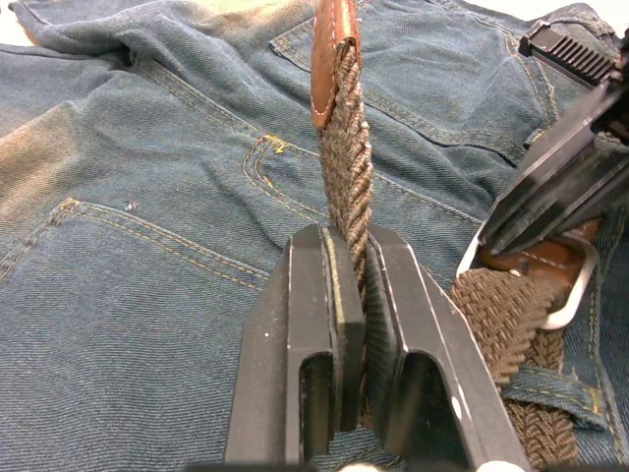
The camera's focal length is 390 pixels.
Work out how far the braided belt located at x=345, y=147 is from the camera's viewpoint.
Measured from the camera, the braided belt located at x=345, y=147 is 8.6 centimeters away.
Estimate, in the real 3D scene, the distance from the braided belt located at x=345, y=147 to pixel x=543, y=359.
The distance from the braided belt located at x=345, y=147 to pixel x=543, y=359 is 10.8 centimeters.
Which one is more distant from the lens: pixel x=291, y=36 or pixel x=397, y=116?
Between pixel x=397, y=116 and pixel x=291, y=36, the one that lies farther from the camera is pixel x=291, y=36.
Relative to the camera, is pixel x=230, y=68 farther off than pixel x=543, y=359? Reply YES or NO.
YES
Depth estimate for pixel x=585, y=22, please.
Pixel x=585, y=22 has a depth from the camera of 26.9 centimeters.
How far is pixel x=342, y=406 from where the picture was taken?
Pixel x=342, y=406 has a depth from the camera of 6.7 centimeters.
